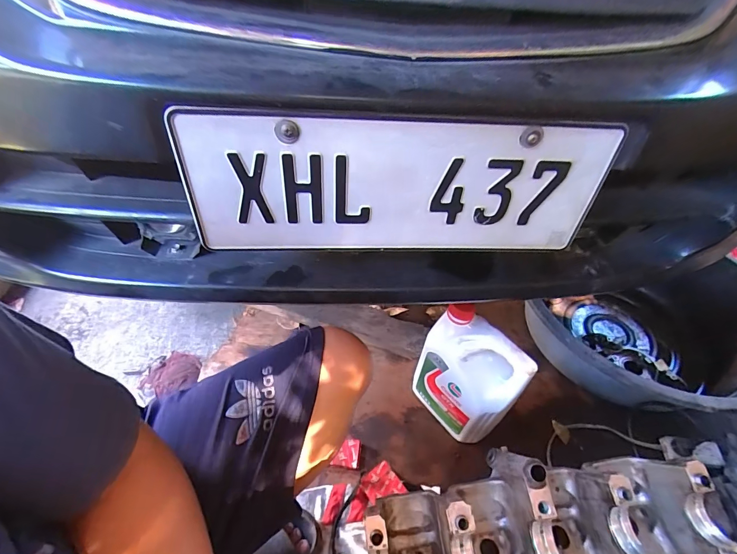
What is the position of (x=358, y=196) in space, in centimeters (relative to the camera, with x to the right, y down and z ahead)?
(-0.9, -7.5, 34.2)

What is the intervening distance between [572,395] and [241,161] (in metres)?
0.853

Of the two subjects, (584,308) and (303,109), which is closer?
(303,109)

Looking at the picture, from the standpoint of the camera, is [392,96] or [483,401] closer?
[392,96]

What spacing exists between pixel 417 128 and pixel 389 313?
67.9cm

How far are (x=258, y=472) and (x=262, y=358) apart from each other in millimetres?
127

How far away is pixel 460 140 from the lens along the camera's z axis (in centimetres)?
31.1

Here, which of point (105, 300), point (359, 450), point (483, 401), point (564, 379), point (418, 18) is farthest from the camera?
point (105, 300)

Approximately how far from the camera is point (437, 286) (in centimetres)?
45.9

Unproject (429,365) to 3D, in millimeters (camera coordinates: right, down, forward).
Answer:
(118, 171, 702)

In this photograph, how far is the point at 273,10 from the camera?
0.969ft

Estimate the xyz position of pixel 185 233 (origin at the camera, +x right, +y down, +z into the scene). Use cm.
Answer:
(-22.3, -5.3, 44.2)

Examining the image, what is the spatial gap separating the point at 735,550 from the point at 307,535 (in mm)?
549

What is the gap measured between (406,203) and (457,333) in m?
0.353

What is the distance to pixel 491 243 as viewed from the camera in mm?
389

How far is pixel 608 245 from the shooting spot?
520mm

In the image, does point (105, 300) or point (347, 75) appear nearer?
point (347, 75)

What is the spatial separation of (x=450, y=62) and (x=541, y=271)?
11.51 inches

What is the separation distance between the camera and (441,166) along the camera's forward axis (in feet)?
1.069

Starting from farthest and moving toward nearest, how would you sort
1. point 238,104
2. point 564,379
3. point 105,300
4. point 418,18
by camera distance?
point 105,300 > point 564,379 > point 418,18 > point 238,104

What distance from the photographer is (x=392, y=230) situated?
1.215 ft

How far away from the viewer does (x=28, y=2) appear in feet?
0.916

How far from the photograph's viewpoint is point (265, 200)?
0.334 m
